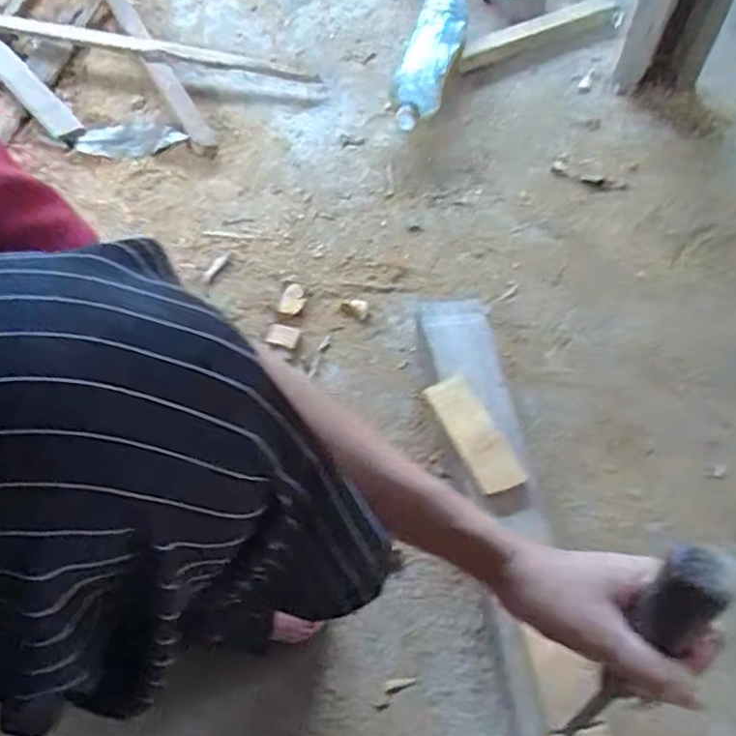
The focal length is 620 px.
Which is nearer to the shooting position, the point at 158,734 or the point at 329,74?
the point at 158,734

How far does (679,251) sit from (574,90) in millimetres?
341

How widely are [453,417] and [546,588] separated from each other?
0.837 feet

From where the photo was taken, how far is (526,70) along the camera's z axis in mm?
960

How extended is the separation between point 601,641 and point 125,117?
0.96 metres

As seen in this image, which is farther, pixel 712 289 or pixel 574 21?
pixel 574 21

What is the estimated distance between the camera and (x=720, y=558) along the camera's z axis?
0.982 ft

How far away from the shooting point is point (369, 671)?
549 millimetres

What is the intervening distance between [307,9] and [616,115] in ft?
1.97

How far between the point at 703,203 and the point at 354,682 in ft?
2.33

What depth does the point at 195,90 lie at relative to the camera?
99.9cm

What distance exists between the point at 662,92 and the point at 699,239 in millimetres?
264

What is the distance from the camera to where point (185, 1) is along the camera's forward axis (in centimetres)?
115.2

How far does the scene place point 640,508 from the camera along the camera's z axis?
60.6 centimetres

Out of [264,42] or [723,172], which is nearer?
[723,172]

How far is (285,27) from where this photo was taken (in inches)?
42.24

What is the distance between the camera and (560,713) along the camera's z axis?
0.47 meters

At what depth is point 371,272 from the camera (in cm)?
76.7

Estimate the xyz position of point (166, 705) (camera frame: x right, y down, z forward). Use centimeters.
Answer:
(-16.7, 27.8, 54.3)

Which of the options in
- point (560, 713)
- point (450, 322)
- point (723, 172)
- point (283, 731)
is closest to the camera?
point (560, 713)

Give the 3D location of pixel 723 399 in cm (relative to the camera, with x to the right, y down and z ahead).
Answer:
(37.1, 3.1, 65.5)

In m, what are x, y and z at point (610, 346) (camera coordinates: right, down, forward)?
(0.269, -0.026, 0.689)

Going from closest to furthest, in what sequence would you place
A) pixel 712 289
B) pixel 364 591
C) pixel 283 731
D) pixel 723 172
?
pixel 364 591, pixel 283 731, pixel 712 289, pixel 723 172
